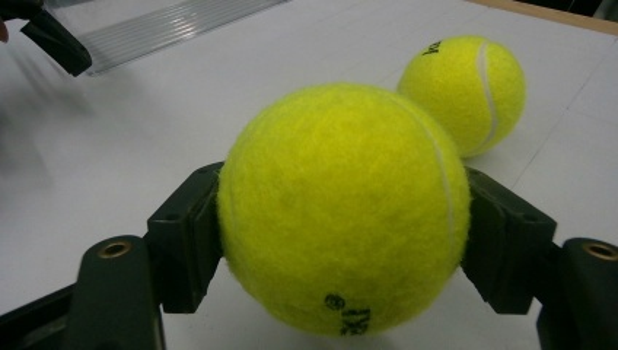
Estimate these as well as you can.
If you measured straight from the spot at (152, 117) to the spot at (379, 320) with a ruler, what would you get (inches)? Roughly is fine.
~9 inches.
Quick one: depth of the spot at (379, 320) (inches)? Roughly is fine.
~3 inches.
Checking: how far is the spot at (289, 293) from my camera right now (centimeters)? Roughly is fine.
~7 centimeters.
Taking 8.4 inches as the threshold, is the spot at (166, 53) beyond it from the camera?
Yep.
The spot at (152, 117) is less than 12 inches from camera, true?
Yep.
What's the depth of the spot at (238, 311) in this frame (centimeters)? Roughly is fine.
~13 centimeters.
